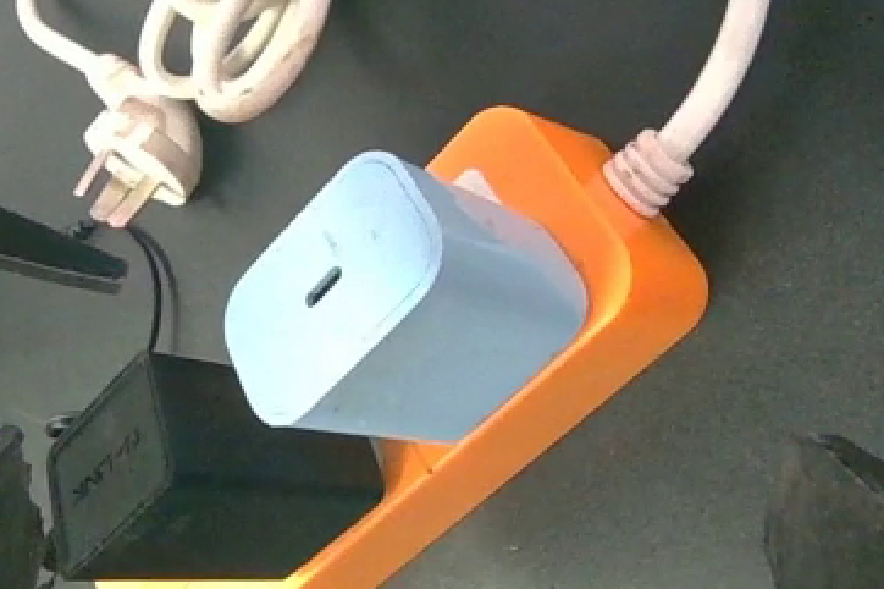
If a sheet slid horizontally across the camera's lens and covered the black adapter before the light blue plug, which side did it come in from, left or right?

Left.

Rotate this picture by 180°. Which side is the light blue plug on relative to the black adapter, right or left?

Left.

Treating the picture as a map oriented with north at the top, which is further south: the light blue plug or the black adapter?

The black adapter.

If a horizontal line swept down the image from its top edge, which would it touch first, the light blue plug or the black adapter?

The light blue plug.

